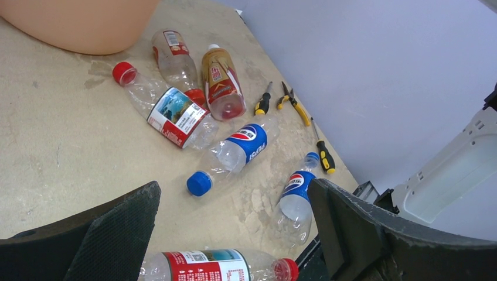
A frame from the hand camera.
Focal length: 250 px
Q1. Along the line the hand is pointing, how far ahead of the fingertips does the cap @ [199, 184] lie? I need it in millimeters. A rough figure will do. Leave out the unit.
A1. 98

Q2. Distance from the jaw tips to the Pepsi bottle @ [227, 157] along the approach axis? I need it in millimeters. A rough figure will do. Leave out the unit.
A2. 150

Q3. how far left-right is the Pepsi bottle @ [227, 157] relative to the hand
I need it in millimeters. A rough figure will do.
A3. left: 29

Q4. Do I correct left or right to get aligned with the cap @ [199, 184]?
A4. left

